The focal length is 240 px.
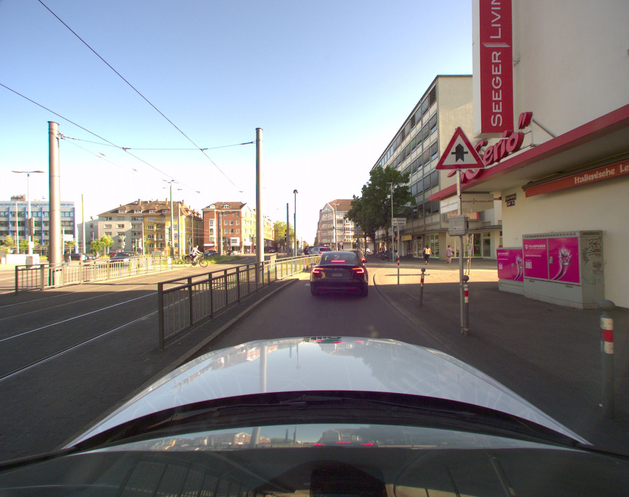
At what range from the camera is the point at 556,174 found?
19.3ft

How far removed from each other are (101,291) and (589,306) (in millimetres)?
14201

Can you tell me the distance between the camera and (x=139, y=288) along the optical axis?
8.89 m

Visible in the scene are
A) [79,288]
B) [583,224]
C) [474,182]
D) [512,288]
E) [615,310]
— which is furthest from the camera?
[79,288]

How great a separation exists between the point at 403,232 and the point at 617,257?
3198cm

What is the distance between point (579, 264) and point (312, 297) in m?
6.35

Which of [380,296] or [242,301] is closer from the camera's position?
[242,301]

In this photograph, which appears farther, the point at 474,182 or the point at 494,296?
the point at 474,182

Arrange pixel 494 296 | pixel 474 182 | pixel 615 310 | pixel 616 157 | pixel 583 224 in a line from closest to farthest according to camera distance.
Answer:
pixel 616 157 < pixel 615 310 < pixel 583 224 < pixel 494 296 < pixel 474 182

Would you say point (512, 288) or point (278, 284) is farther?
point (278, 284)

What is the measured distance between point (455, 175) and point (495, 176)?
3382 mm

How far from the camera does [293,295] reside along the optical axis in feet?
24.8

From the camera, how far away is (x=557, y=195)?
6.14 metres

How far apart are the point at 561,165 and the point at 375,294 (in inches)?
223

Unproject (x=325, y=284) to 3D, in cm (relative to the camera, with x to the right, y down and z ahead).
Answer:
(19, 108, 695)

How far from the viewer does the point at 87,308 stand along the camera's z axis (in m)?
5.94

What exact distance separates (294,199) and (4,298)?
1099 centimetres

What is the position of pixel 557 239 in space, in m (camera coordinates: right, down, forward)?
(5.71, -0.18, 5.64)

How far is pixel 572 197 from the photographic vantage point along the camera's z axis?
19.1 ft

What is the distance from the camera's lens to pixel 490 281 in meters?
9.57

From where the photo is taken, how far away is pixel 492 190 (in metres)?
7.99

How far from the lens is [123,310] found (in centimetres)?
562

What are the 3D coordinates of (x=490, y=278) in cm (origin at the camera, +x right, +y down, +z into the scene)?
(766, 140, 1051)
